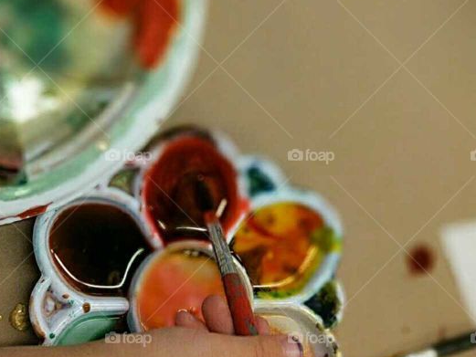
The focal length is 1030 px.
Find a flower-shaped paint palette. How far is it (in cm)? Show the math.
Position in the image: (177, 268)
Edges: (37, 230), (339, 310)
Apparent size = √((339 - 37)² + (310 - 230)²) = 312 px
True size ≈ 12.5 cm
Distance from the camera = focal length · true size / apparent size = 1030 · 12.5 / 312 = 41.3 cm
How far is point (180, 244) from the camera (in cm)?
40.7
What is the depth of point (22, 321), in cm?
40.6
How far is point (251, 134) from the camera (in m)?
0.43
